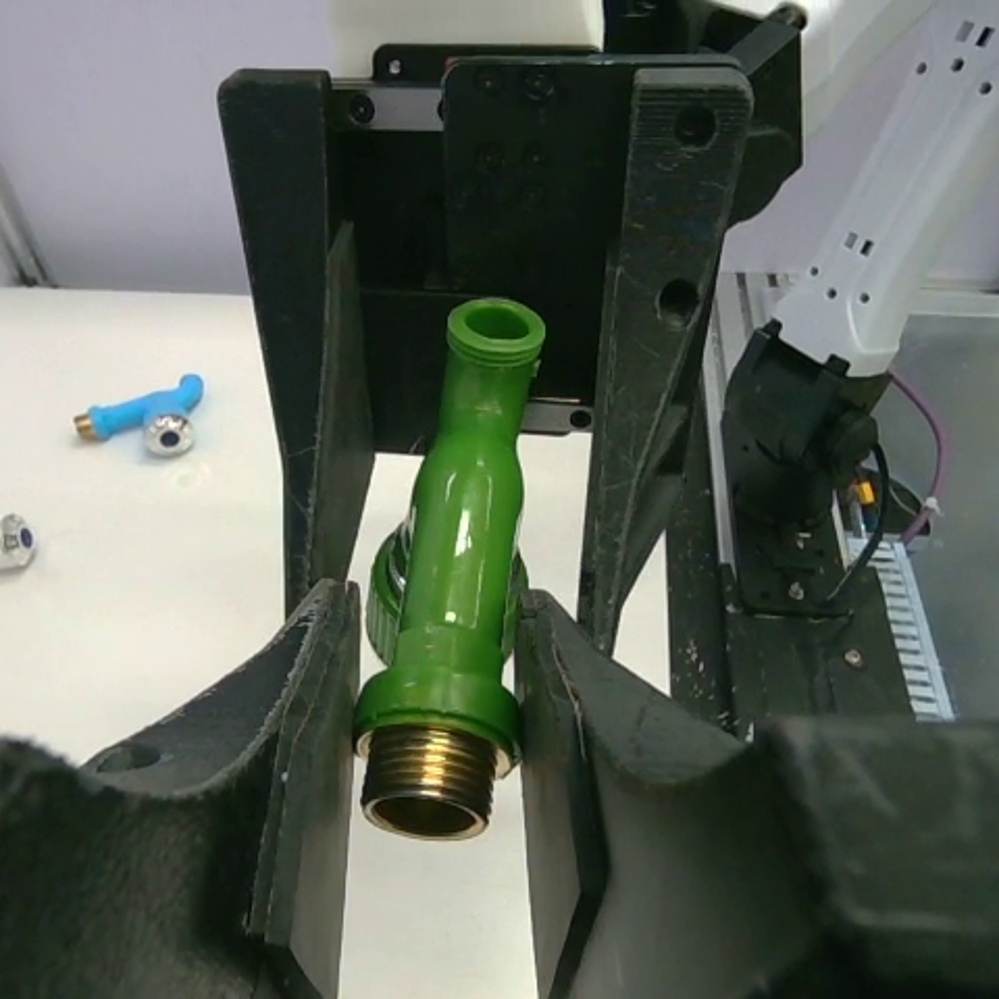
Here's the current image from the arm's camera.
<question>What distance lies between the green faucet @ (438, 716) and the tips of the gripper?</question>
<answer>40 mm away.</answer>
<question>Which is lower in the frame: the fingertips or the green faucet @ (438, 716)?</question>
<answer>The green faucet @ (438, 716) is lower in the frame.</answer>
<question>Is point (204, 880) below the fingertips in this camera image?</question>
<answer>Yes.</answer>
